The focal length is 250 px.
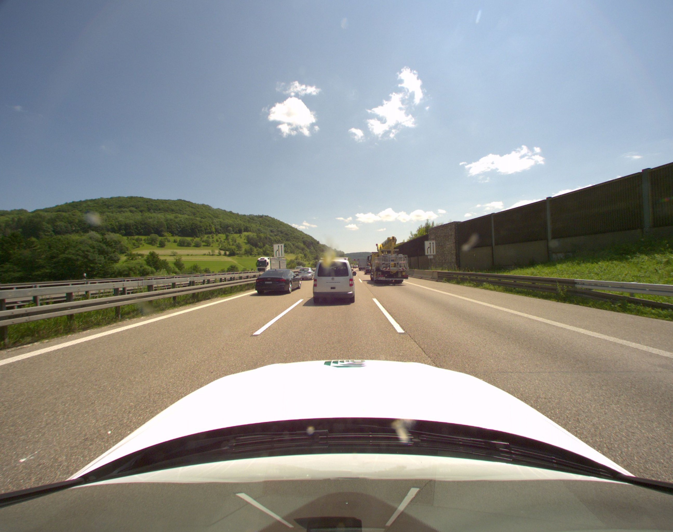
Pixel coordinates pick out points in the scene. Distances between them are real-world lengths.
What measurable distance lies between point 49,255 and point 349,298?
3976 inches

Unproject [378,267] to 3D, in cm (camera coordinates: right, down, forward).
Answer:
(307, 26, 2072)

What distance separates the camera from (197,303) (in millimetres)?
11488

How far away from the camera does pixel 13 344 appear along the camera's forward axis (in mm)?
5474

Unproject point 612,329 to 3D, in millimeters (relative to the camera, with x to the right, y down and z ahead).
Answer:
(6098, 1436, 5654)

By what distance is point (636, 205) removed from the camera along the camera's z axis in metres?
12.6

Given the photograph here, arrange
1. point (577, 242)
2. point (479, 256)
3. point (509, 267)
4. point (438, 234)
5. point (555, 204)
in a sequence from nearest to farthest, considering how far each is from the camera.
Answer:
1. point (577, 242)
2. point (555, 204)
3. point (509, 267)
4. point (479, 256)
5. point (438, 234)

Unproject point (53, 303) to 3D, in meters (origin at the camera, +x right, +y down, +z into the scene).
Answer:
(-8.27, 1.11, 7.23)

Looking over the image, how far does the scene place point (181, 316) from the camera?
8125 millimetres

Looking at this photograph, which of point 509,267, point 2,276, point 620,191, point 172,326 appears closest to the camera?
point 172,326

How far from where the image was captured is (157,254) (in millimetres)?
79946

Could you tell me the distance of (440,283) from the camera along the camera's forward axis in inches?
819

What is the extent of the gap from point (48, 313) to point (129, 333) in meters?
1.95

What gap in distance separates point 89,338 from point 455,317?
8960 mm

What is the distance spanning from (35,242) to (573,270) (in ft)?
403

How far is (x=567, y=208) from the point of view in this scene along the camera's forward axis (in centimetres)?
1603

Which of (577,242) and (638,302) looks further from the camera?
(577,242)

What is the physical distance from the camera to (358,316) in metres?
7.42

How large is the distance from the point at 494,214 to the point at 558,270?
9019mm

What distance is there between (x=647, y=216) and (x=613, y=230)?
4.77ft

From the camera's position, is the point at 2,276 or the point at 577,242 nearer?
the point at 577,242

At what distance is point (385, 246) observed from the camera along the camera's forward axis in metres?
21.6

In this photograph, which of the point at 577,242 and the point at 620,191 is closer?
the point at 620,191
